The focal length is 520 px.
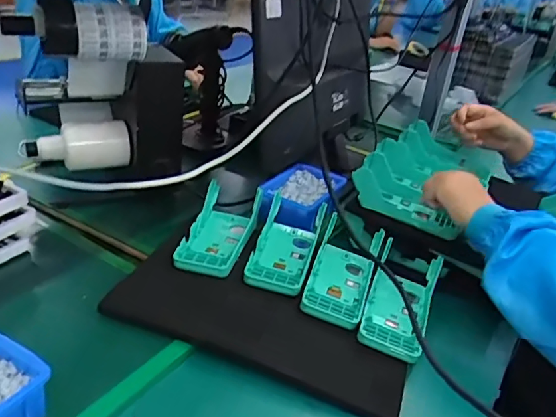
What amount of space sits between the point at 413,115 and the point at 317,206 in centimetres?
98.0

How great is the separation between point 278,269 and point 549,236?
1.044ft

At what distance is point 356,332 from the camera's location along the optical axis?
0.60 metres

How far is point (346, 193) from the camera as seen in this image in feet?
2.84

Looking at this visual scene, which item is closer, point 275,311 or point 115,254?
point 275,311

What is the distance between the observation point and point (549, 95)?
213.5cm

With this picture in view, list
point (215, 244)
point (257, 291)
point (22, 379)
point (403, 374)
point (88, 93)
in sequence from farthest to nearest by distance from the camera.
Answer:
point (88, 93)
point (215, 244)
point (257, 291)
point (403, 374)
point (22, 379)

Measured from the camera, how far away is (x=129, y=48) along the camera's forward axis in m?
0.66

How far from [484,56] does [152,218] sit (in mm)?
1316

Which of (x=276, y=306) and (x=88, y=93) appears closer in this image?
(x=276, y=306)

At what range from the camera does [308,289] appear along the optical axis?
63.9cm

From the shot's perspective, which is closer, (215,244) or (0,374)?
(0,374)

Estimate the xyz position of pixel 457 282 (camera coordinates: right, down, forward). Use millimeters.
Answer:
(259, 107, 745)

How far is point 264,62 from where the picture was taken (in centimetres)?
78.4

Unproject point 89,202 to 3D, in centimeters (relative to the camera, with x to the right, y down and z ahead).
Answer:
(-28.6, -0.9, 78.6)

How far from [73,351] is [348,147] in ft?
2.21

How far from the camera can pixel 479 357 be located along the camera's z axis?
678 mm

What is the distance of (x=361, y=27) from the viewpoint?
1028 mm

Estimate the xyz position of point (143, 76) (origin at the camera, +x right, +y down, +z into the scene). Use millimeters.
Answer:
(-191, -188, 735)

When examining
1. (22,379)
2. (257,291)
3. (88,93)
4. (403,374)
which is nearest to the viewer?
(22,379)

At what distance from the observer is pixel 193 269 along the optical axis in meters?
0.64

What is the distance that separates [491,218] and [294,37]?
41.1cm

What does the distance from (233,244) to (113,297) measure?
0.615 feet
